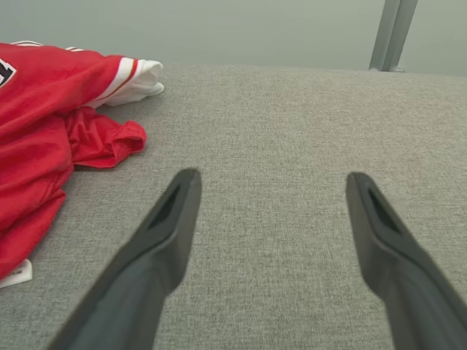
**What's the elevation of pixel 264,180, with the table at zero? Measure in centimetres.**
0.0 cm

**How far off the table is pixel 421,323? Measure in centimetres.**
11.8 cm

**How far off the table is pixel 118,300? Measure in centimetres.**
11.7 cm

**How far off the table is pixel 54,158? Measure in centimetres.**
2.8 cm

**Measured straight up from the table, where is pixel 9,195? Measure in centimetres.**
2.5 cm

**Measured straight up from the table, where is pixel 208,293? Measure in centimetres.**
0.0 cm

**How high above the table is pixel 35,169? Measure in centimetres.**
2.7 cm

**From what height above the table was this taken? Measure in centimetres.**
18.1 cm

